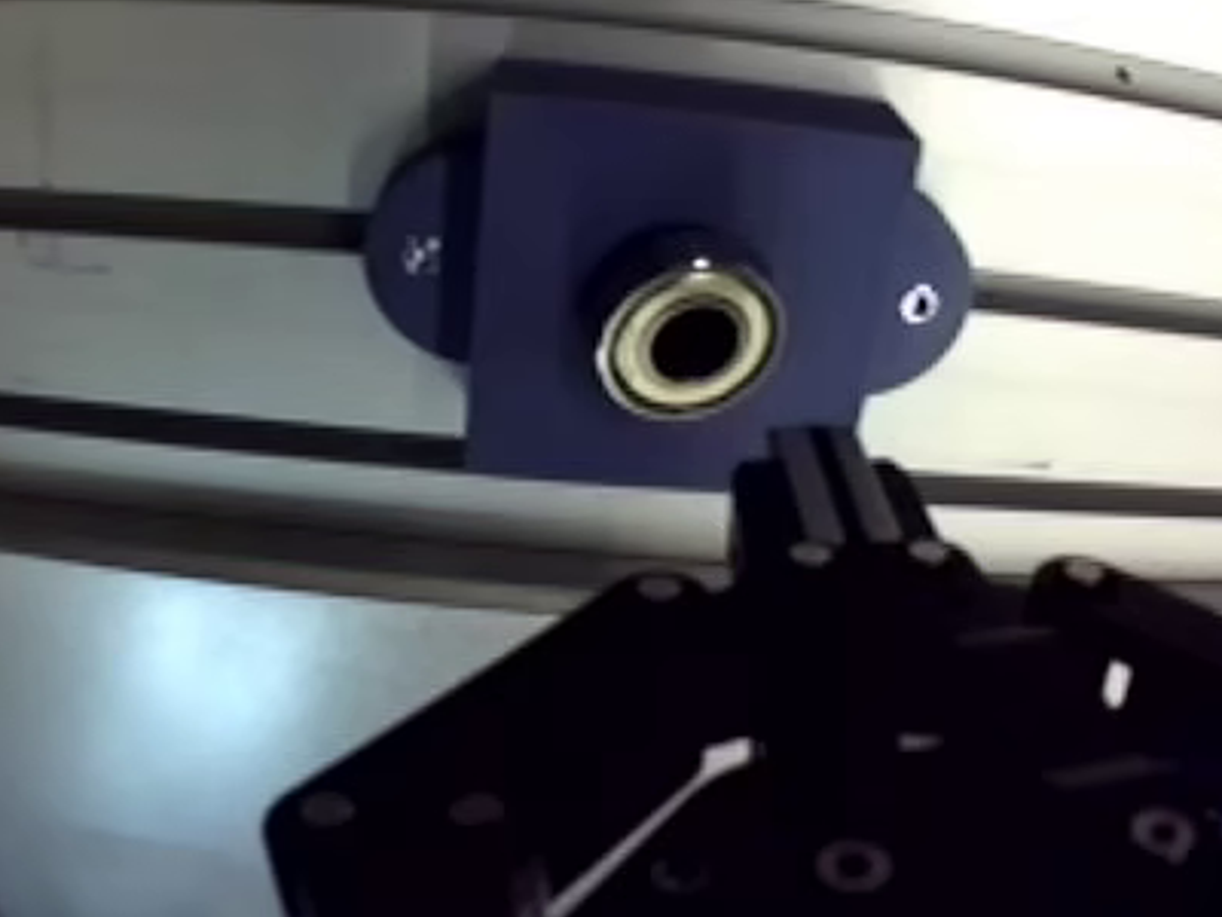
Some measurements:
### What length does the dark blue housing have? (in centimetres) Answer in JSON.
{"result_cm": 12}

### Work out how far the dark blue housing is from the camera's viewpoint. (in centimetres) Answer in JSON.
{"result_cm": 20}

### Could you tell me the width of the dark blue housing? (in centimetres) Answer in JSON.
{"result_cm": 8}

### Tell me how far it is between the dark blue housing at (569, 172) and the metal bearing at (688, 340). (in centimetres) Answer in JSON.
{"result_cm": 4}

### For this image, determine the depth of the metal bearing. (in centimetres) Answer in JSON.
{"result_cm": 21}

